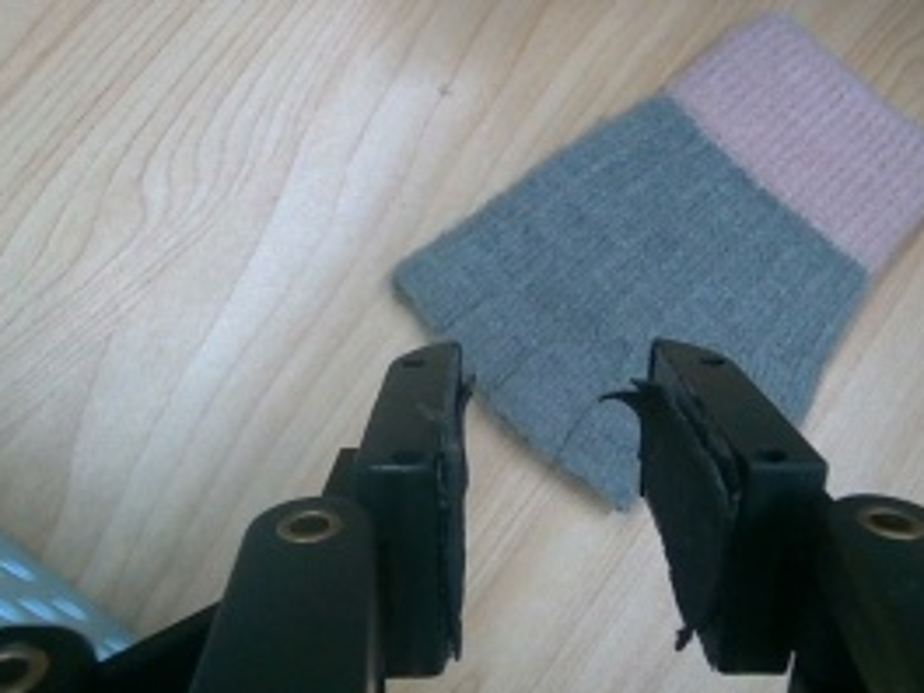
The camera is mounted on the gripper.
the pink cuff real-world length: 9 centimeters
measured depth of the pink cuff: 24 centimeters
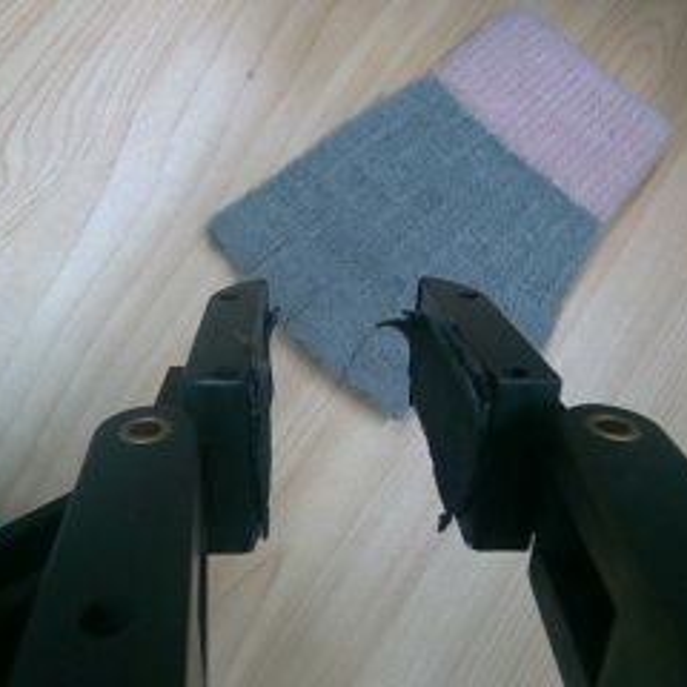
measured depth of the pink cuff: 24 centimeters
